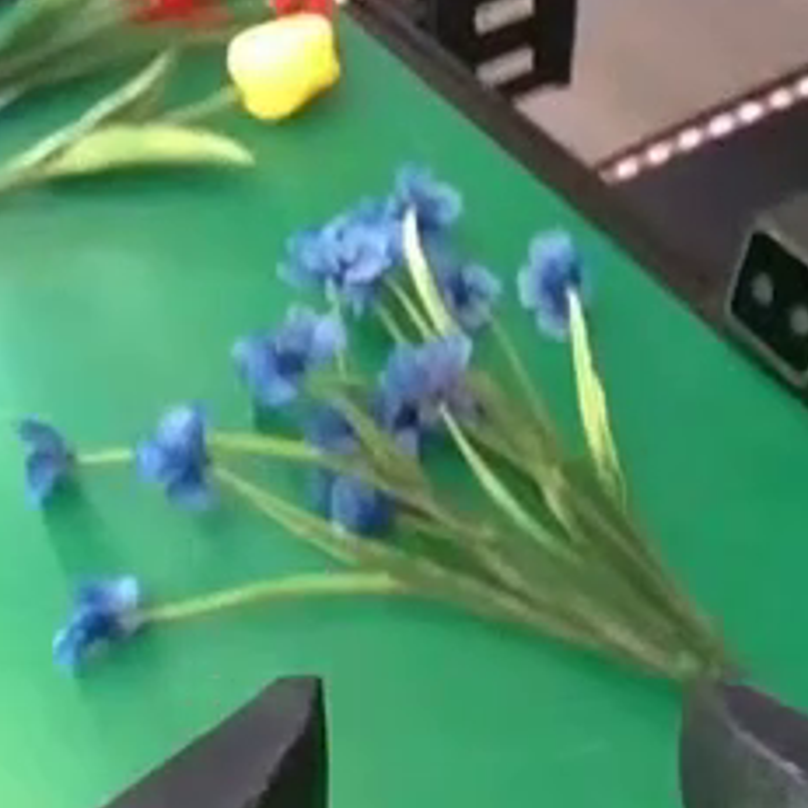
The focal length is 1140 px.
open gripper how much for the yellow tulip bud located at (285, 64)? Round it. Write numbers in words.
five centimetres

